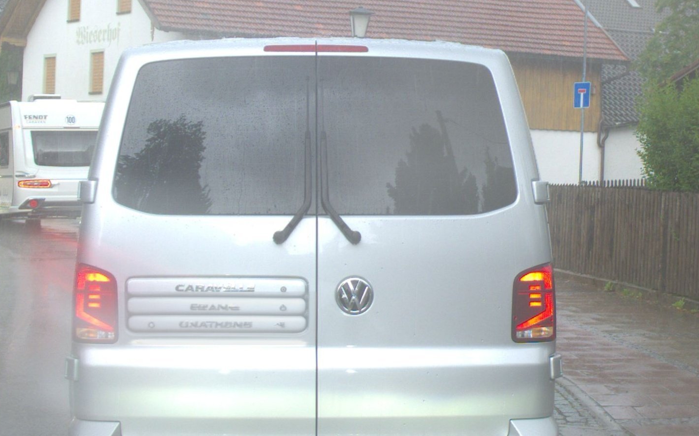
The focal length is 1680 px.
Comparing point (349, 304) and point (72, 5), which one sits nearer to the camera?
point (349, 304)

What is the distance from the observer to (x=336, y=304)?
5937 mm

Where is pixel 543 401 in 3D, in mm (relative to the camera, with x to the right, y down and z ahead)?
(684, 642, 5924)

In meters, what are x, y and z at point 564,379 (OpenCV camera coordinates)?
(0.76, 0.57, 5.93)

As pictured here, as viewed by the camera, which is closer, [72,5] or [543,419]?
[543,419]

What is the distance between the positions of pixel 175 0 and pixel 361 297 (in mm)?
40512

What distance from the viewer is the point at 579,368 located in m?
5.91

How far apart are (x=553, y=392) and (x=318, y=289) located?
0.90 meters

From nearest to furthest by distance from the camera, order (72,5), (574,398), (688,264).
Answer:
(574,398), (688,264), (72,5)

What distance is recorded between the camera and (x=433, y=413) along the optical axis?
5.93m

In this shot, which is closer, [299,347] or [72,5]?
[299,347]

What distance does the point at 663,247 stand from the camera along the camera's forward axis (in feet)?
55.3

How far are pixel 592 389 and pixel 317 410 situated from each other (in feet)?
3.17

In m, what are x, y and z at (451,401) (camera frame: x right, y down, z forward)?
(0.36, 0.64, 5.92)

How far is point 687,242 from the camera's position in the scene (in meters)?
16.1

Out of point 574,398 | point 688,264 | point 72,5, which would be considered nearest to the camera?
point 574,398

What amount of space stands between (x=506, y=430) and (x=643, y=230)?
11.9 metres

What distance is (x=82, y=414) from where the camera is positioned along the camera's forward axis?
19.4ft

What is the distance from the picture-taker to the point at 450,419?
19.4 ft

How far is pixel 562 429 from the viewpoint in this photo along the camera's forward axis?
5.84 meters

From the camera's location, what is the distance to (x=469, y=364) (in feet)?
19.6

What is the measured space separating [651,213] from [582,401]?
1179cm

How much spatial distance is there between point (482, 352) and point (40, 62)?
168 feet
